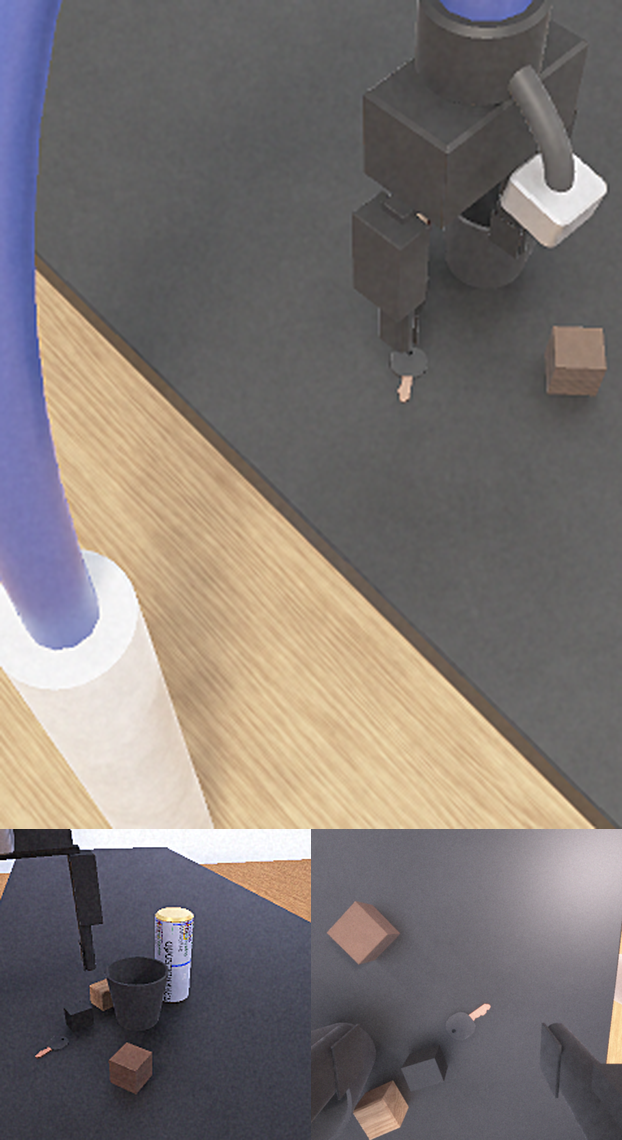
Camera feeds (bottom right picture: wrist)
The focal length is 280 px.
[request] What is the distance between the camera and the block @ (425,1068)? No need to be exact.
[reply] 24 cm.
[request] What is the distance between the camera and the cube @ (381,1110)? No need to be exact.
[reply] 24 cm.
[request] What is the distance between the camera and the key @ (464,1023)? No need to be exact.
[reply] 25 cm.
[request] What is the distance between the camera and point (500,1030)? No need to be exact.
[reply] 26 cm.
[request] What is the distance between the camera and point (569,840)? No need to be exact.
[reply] 22 cm.
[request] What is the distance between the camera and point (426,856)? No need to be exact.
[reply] 23 cm.
